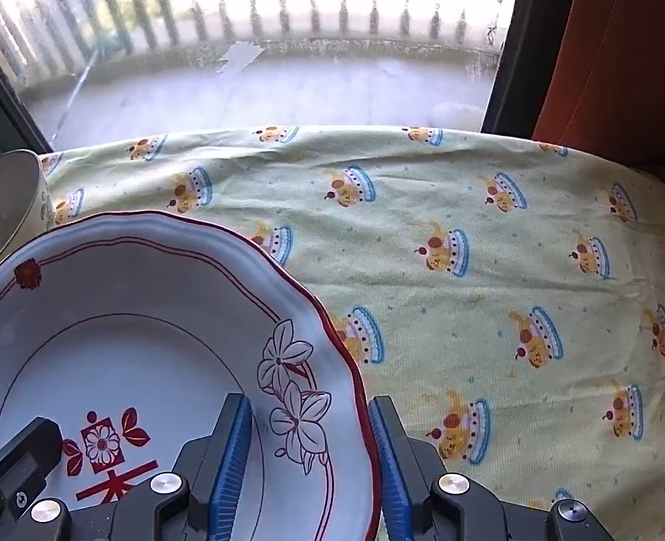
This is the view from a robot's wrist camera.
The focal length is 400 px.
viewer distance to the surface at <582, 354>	22 cm.
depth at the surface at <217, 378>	12 cm.
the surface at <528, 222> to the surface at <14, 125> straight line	70 cm.
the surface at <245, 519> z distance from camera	10 cm.
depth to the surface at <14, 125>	47 cm.
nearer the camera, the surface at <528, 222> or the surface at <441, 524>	The surface at <441, 524>.
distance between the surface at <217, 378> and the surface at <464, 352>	15 cm.
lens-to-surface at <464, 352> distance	22 cm.
